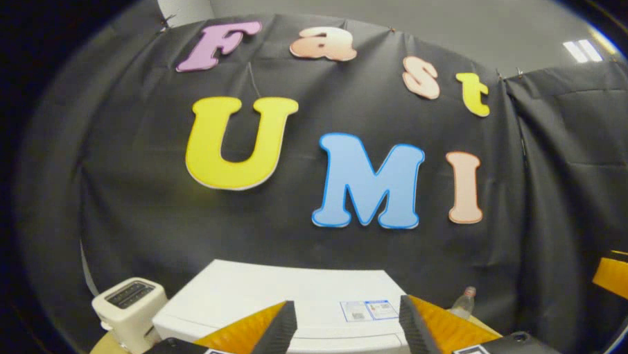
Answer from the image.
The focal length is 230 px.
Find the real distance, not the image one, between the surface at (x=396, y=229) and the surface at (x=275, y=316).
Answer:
24.6 inches.
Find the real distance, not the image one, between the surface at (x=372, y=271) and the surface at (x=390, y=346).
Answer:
11.3 inches.
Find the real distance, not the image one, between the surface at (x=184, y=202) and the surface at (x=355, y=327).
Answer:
23.1 inches.
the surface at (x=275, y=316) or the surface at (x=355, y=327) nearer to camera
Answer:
The surface at (x=275, y=316).
